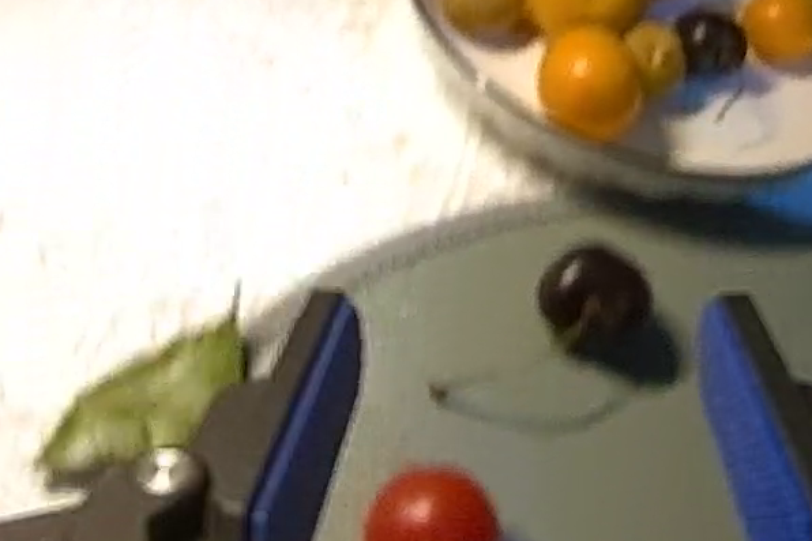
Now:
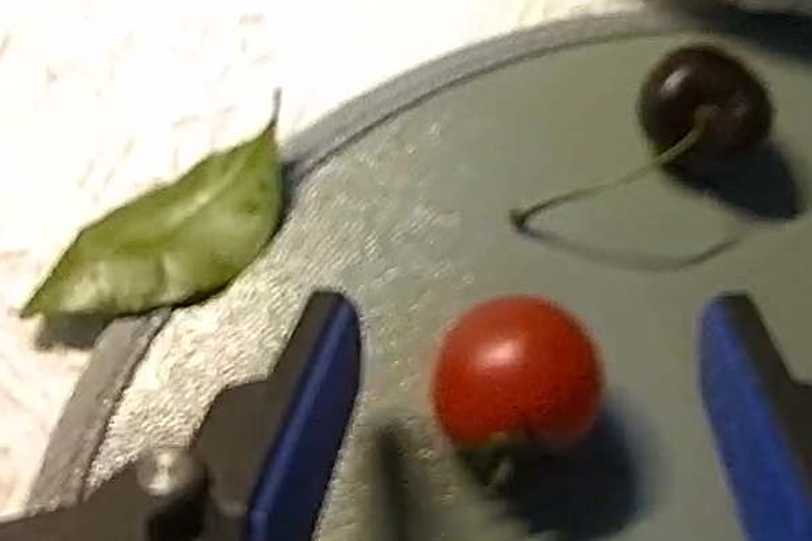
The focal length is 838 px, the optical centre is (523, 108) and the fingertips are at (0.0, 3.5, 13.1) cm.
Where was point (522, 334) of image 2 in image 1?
[435, 494]
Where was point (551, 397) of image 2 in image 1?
out of view
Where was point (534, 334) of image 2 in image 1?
[444, 494]
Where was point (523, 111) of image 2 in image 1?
[441, 299]
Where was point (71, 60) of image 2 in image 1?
[59, 240]
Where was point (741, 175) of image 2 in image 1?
[628, 349]
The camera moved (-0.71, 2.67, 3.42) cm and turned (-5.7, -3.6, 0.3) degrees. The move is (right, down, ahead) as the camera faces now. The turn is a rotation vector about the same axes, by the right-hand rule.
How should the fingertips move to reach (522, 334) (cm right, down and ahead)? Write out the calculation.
Match in image 1: (435, 494)
Lens distortion: too large to triangulate
Estimated depth: about 12.1 cm
Right of the camera = (x - centre x) * depth / focal length = (522 - 523) * 12.1 / 838 = 0.0 cm
Down from the camera = (y - centre y) * depth / focal length = (334 - 108) * 12.1 / 838 = 3.3 cm
From the fingertips = (right, down, depth) - fingertips = (0.0, 3.3, 12.1) - (0.0, 3.5, 13.1) = (0.0, -0.2, -1.0) cm
Would closing now pinch that exact spot? yes
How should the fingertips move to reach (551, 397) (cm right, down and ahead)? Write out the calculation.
Match in image 1: out of view, so can't triangulate
Estimated depth: about 11.8 cm
Right of the camera = (x - centre x) * depth / focal length = (551 - 523) * 11.8 / 838 = 0.4 cm
Down from the camera = (y - centre y) * depth / focal length = (397 - 108) * 11.8 / 838 = 4.1 cm
From the fingertips = (right, down, depth) - fingertips = (0.4, 4.1, 11.8) - (0.0, 3.5, 13.1) = (0.4, 0.6, -1.3) cm
Would closing now pinch that exact spot? yes
